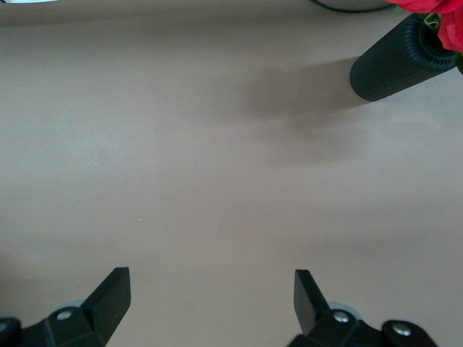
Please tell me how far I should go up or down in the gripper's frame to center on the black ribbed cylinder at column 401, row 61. Up 195 millimetres.
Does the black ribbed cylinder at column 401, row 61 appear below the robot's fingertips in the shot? No.
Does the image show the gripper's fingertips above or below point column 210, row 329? Above.
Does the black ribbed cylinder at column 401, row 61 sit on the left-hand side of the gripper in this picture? No.
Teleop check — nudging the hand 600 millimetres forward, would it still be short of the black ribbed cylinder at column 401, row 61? No.
